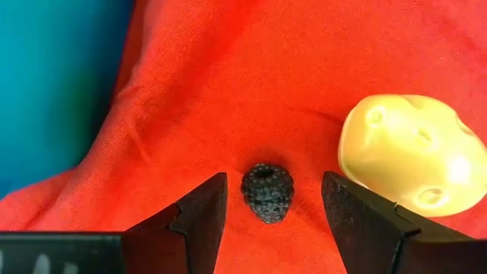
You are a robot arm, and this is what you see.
Input: What's the vertical misalignment between the gripper heading and the small dark bumpy berry, seen in the wrist cam? (in millimeters)
Output: Approximately 5 mm down.
Input: Tell me how far into the scene the small dark bumpy berry sits, measured from the camera. (in millimeters)
Output: Its depth is about 112 mm.
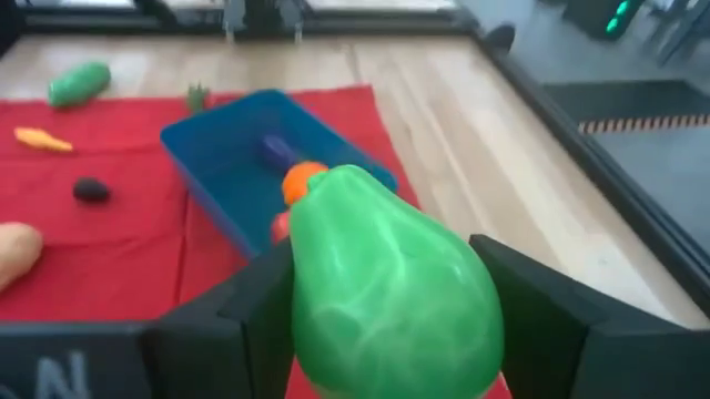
Input: Tell me how far into the scene the green pear seen at (382, 294) sits, measured from the camera. (in millimeters)
Output: Its depth is about 77 mm.
